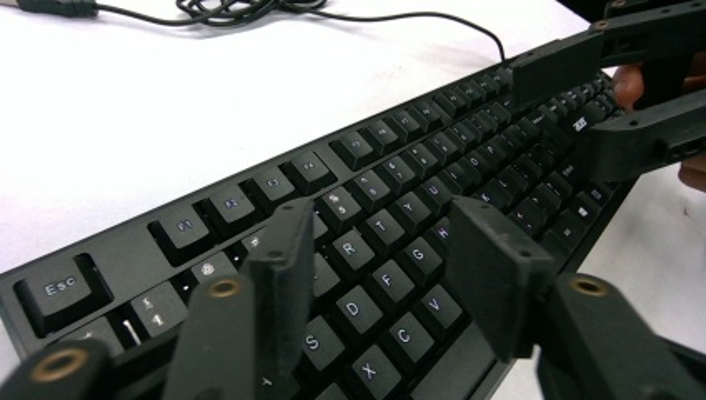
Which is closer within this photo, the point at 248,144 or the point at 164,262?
the point at 164,262

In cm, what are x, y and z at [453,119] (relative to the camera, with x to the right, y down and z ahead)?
(6.2, -4.8, 21.8)

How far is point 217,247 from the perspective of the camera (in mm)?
128

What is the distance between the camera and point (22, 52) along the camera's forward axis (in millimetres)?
177

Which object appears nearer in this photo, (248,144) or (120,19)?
(248,144)

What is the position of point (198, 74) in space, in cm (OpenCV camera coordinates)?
(-8.6, -7.1, 20.3)

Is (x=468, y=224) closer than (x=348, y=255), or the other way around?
(x=468, y=224)

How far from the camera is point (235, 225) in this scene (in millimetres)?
133

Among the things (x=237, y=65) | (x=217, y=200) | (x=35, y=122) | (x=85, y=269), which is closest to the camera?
(x=85, y=269)

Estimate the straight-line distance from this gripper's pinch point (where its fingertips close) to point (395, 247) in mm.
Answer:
41

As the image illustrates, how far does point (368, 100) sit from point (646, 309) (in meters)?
0.20

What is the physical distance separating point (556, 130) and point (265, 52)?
201 millimetres

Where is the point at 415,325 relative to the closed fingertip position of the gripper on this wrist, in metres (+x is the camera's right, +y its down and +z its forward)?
(0.013, 0.040, 0.019)

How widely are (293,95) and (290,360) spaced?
0.17 meters

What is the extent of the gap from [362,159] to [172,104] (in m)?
0.10

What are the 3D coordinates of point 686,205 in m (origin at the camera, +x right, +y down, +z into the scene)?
(0.257, 0.005, 0.274)

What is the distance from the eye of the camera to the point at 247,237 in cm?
13.1

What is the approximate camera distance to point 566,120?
26.1 cm

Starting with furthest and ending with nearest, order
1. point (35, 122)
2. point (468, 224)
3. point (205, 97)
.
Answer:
point (205, 97) > point (35, 122) > point (468, 224)

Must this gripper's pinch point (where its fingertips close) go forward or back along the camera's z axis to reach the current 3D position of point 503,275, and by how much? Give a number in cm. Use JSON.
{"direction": "back", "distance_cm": 3.9}

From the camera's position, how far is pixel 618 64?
0.17 meters

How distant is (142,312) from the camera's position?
10.7cm

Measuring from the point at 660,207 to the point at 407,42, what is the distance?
0.23 m

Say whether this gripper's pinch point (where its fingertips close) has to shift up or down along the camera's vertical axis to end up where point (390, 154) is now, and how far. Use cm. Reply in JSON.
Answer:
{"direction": "up", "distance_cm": 3.0}

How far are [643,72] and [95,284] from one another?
0.818 feet

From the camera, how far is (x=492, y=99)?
0.805 feet

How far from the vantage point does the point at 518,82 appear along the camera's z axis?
0.17m
